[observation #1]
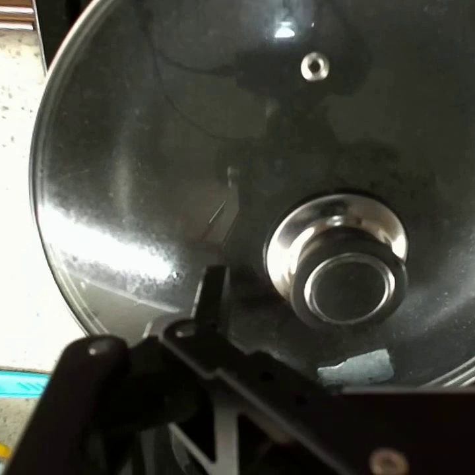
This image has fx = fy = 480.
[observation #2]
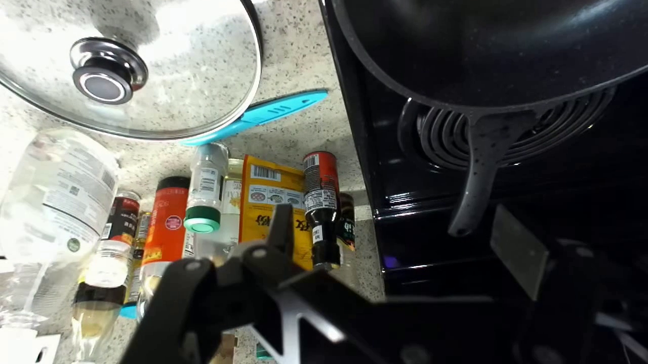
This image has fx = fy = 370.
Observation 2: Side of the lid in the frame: left.
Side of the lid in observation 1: right.
